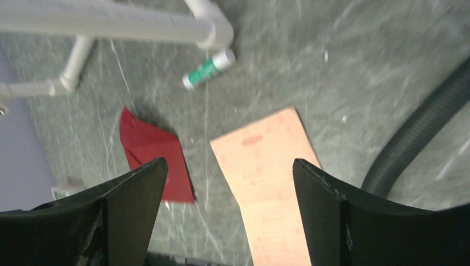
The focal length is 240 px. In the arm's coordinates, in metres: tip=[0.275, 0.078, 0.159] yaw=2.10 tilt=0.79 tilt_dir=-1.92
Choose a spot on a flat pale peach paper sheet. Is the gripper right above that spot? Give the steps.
Flat pale peach paper sheet: at (266, 177)
Where the gripper would land: (309, 115)
Gap right in the image ~ -0.049 m
Gap up in the image ~ -0.090 m
Image right, in the arm's axes = (cos(yaw), sin(yaw)) = (cos(2.10), sin(2.10)) = (-0.505, 0.863)
Image up, in the arm's axes = (-sin(yaw), cos(yaw)) = (-0.863, -0.505)
Move = gap right * image right + gap up * image up = -0.049 * (-0.505, 0.863) + (-0.090) * (-0.863, -0.505) = (0.102, 0.003) m
Goal = tip + move = (0.275, 0.078) + (0.102, 0.003) = (0.377, 0.081) m
Length of the move = sqrt(0.102**2 + 0.003**2) = 0.102 m
Lined up (within 0.02 m)? 0.102 >= 0.02, so no
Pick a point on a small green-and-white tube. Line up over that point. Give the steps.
Small green-and-white tube: at (208, 67)
Where the gripper would land: (309, 115)
Gap right in the image ~ -0.124 m
Gap up in the image ~ 0.052 m
Image right, in the arm's axes = (cos(yaw), sin(yaw)) = (cos(2.10), sin(2.10)) = (-0.505, 0.863)
Image up, in the arm's axes = (-sin(yaw), cos(yaw)) = (-0.863, -0.505)
Move = gap right * image right + gap up * image up = -0.124 * (-0.505, 0.863) + 0.052 * (-0.863, -0.505) = (0.018, -0.133) m
Goal = tip + move = (0.275, 0.078) + (0.018, -0.133) = (0.293, -0.055) m
Length of the move = sqrt(0.018**2 + (-0.133)**2) = 0.134 m
Already lined up (within 0.02 m)? 0.134 >= 0.02, so no
